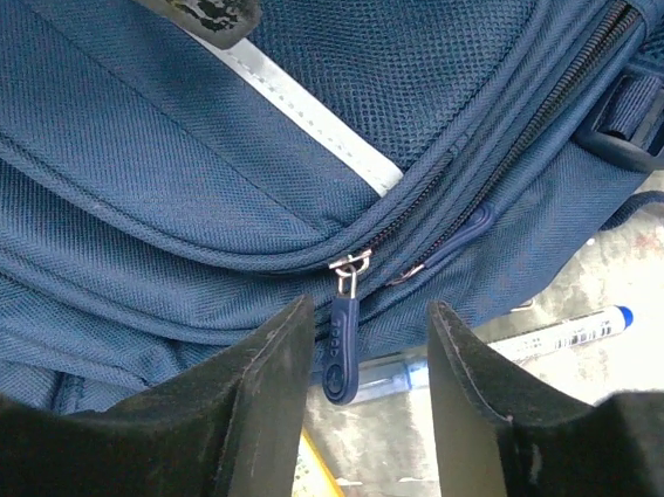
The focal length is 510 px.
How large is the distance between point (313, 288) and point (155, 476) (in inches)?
4.09

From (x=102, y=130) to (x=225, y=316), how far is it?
61 millimetres

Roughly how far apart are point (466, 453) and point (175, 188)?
102 millimetres

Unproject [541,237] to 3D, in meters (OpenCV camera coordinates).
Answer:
(0.071, -0.004, 0.165)

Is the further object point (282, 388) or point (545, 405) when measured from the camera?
point (282, 388)

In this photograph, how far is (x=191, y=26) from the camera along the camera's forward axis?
11.5 cm

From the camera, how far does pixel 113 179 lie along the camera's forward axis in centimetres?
13.6

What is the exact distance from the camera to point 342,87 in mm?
142

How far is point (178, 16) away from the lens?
0.112 metres

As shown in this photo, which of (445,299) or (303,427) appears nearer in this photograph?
(445,299)

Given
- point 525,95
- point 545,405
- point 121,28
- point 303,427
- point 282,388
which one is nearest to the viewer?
point 545,405

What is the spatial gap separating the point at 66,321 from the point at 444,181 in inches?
4.71

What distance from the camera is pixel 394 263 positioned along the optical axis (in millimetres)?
154

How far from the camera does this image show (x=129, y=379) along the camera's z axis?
0.157 meters

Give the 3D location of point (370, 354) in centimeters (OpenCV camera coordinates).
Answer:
(1.3, 3.5, 16.5)

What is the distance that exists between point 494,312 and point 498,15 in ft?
0.310

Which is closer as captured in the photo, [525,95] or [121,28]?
[121,28]

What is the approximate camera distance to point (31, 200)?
0.148m

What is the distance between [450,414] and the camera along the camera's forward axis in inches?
3.36

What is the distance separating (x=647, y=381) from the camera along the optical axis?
0.702 feet

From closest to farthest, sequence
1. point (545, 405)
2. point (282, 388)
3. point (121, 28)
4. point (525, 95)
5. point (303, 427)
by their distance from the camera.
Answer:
point (545, 405), point (282, 388), point (121, 28), point (525, 95), point (303, 427)

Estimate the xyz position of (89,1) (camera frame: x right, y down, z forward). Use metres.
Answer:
(-0.061, -0.063, 0.136)
